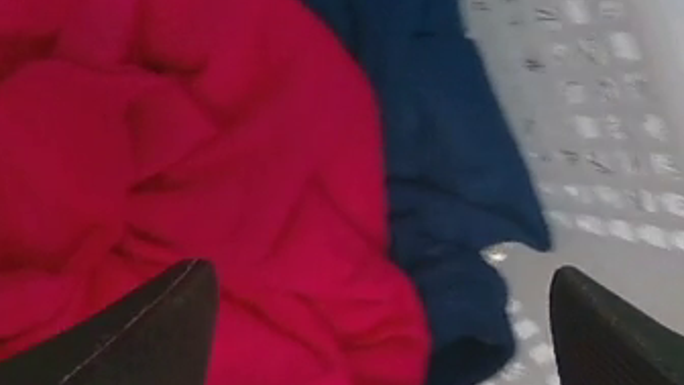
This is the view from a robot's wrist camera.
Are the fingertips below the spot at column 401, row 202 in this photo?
Yes.
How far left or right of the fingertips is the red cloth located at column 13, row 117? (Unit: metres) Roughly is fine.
About 0.10 metres left, I think.
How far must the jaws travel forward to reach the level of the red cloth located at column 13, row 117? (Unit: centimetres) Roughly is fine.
Around 7 centimetres to go.
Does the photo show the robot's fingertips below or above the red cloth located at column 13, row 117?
The robot's fingertips appear below the red cloth located at column 13, row 117 in the photo.
